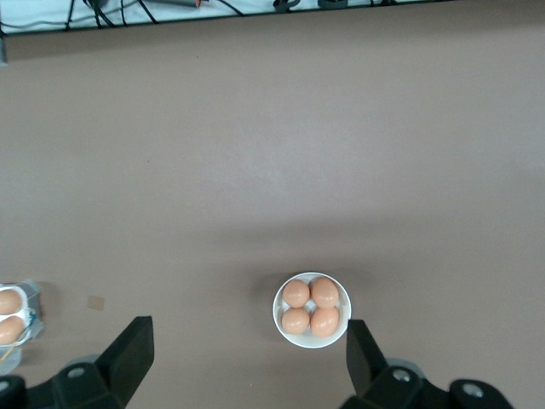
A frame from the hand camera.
distance from fingertips to the bowl at column 312, row 341 (millimeters):
385
